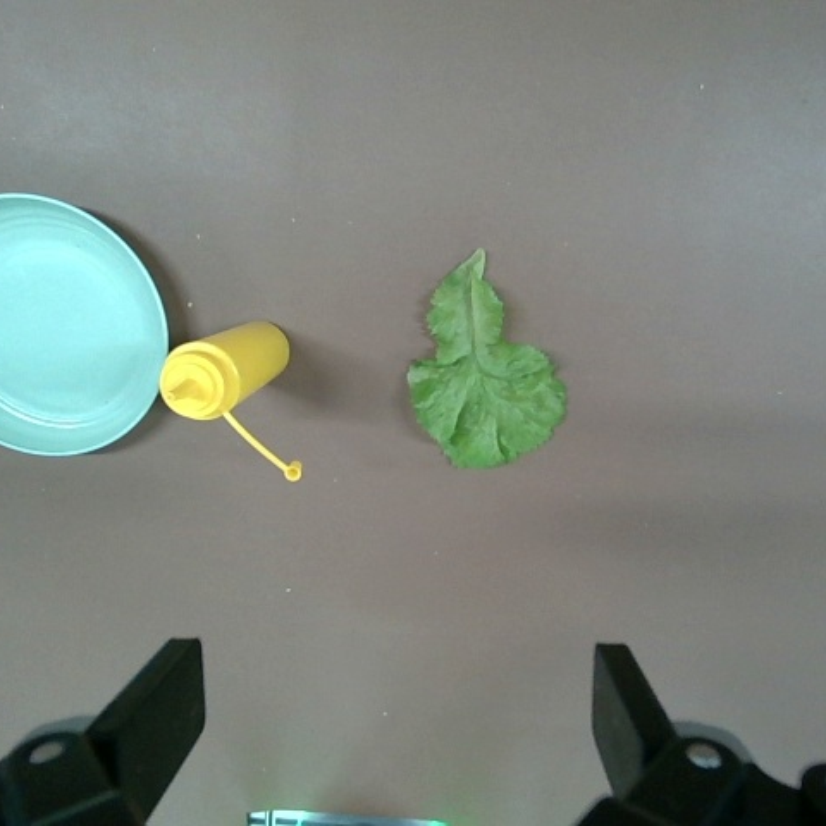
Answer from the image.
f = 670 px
Operator: Could a small rightward step, from the camera's view, help line the gripper up with the green lettuce leaf?
Robot: yes
Operator: Which direction, as seen by the camera, would carry the green lettuce leaf toward the yellow squeeze bottle at (215, 370) rather than away from it: left or right?
Robot: left
Operator: Starting at the middle of the photo, does the path to the yellow squeeze bottle at (215, 370) head away from or towards the right border?
Robot: away from
